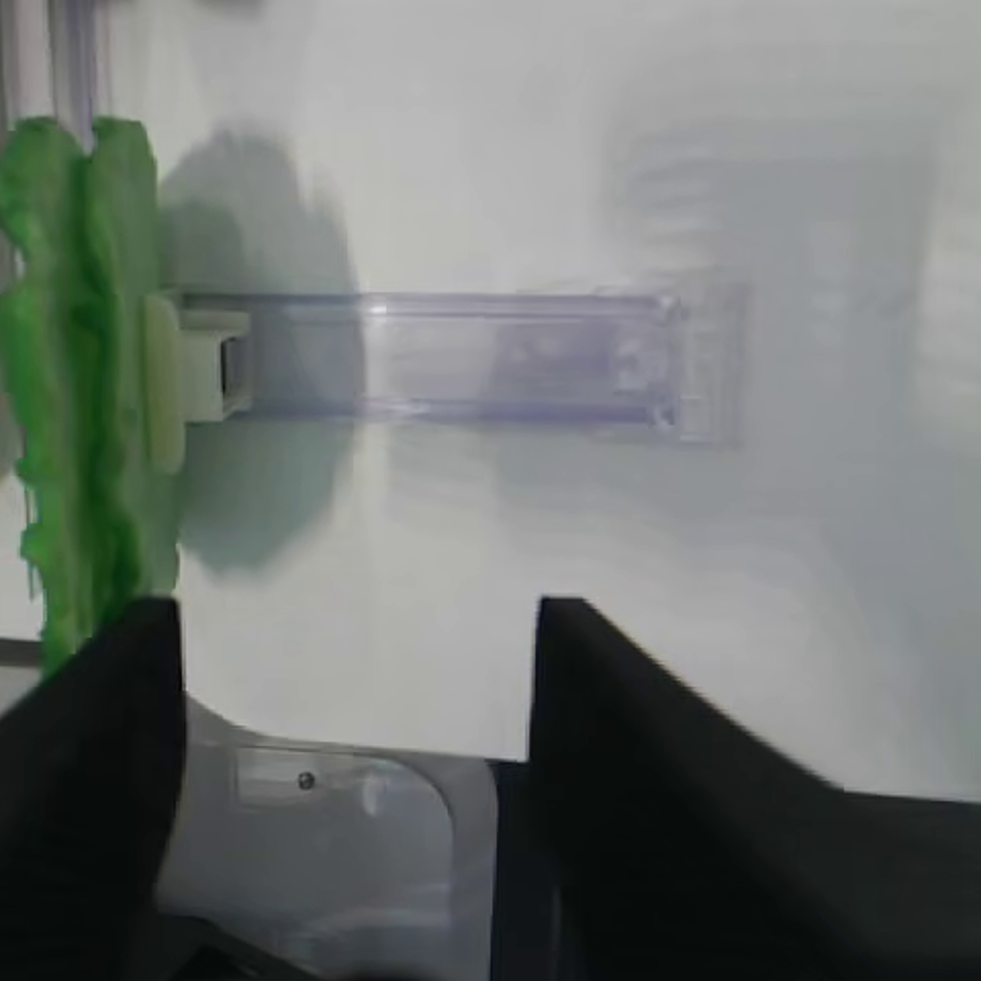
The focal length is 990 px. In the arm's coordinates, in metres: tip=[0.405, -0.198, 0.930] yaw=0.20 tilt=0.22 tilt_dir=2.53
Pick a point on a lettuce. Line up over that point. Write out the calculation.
Lettuce: at (78, 452)
Spot straight below the gripper: (437, 431)
Error right in the image ≈ -0.056 m
Error up in the image ≈ 0.014 m, ignoring height (the point only appears below the landing spot because of the viewpoint)
Image right, in the arm's axes = (cos(yaw), sin(yaw)) = (cos(0.20), sin(0.20)) = (0.980, 0.199)
Image up, in the arm's axes = (-sin(yaw), cos(yaw)) = (-0.199, 0.980)
Move = error right × image right + error up × image up = -0.056 × (0.980, 0.199) + 0.014 × (-0.199, 0.980) = (-0.058, 0.003) m
Target = tip + move = (0.405, -0.198) + (-0.058, 0.003) = (0.347, -0.195) m
Length of the move = √((-0.058)² + 0.003²) = 0.058 m
Lined up to begin with (within 0.02 m)? 0.058 ≥ 0.02, so no
